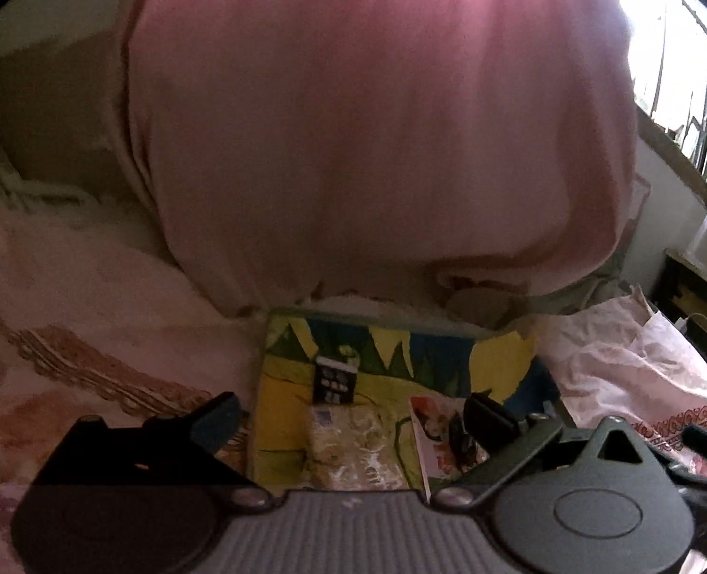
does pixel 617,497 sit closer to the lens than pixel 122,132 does yes
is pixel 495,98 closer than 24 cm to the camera no
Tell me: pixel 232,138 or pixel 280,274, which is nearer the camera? pixel 232,138
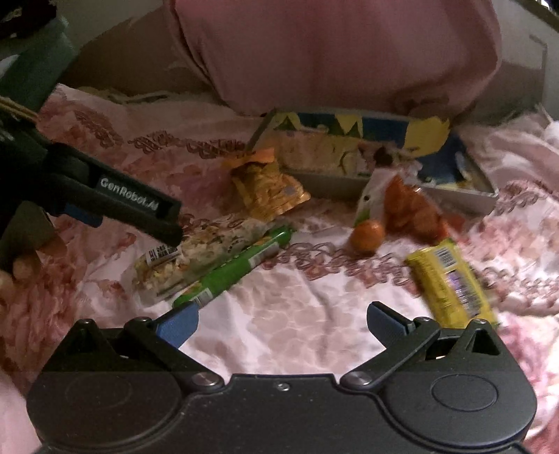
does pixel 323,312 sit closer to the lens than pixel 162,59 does yes
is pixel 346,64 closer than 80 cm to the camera yes
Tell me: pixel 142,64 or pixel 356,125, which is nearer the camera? pixel 356,125
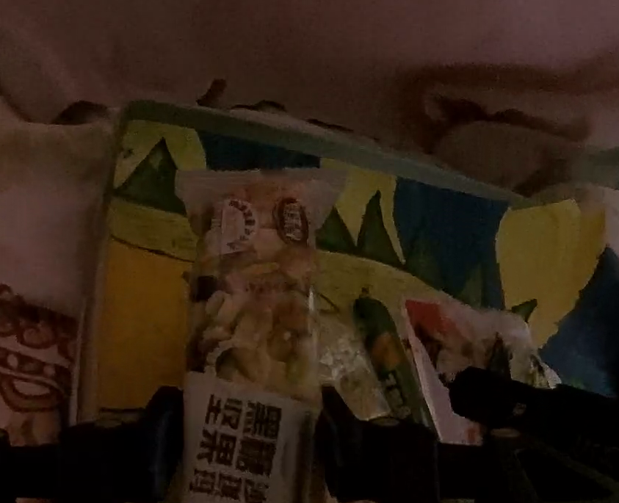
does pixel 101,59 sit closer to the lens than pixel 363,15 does yes
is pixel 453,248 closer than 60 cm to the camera yes
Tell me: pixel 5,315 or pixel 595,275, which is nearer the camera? pixel 5,315
